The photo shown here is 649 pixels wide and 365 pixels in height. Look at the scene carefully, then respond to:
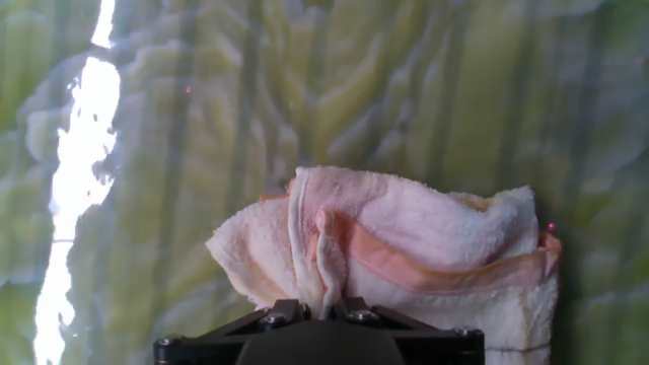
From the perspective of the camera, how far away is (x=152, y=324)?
0.940ft

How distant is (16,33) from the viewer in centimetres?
28.4

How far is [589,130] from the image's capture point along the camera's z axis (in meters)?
0.255

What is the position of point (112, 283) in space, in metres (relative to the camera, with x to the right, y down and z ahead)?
(-0.135, 0.066, 0.288)

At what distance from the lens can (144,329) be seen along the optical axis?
0.942 feet

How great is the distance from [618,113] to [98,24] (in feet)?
0.997

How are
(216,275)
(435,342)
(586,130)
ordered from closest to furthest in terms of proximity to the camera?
(435,342), (586,130), (216,275)

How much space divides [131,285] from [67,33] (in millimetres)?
159

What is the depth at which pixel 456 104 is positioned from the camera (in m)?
0.263

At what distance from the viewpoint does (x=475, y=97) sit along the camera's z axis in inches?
10.29

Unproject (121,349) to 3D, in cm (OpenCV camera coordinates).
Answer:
(-13.0, 10.7, 28.9)

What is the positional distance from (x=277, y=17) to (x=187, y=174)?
108 mm

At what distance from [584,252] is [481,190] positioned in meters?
0.065

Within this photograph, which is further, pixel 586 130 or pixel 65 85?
pixel 65 85

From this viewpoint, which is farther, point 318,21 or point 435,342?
point 318,21

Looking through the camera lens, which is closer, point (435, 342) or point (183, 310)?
point (435, 342)

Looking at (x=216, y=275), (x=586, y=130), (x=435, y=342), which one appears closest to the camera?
(x=435, y=342)

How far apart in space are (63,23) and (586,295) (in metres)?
0.346

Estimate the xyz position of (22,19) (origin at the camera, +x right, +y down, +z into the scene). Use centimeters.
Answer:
(-18.9, -9.8, 28.3)

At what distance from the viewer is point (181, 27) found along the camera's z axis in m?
0.273

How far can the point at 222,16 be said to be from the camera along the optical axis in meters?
0.270

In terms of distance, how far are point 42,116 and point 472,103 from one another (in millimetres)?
260

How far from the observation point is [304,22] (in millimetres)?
266
